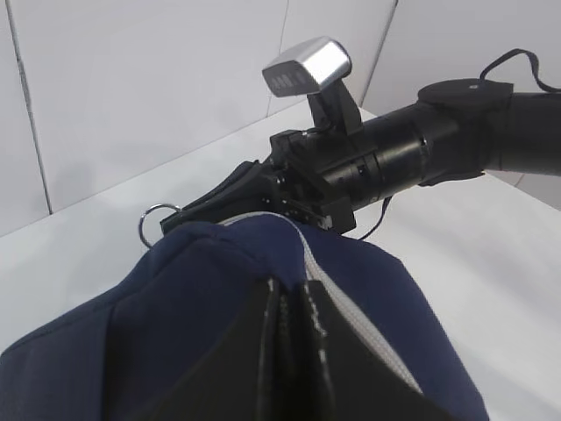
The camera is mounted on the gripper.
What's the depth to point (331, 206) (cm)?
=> Depth: 26.4 cm.
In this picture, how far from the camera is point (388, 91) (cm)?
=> I'd estimate 91.5 cm.
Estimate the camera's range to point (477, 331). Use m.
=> Its depth is about 0.512 m.
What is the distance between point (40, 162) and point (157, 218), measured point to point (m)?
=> It's about 0.148 m.
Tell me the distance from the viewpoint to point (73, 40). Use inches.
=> 16.7 in or so.
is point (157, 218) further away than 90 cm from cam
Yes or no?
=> no
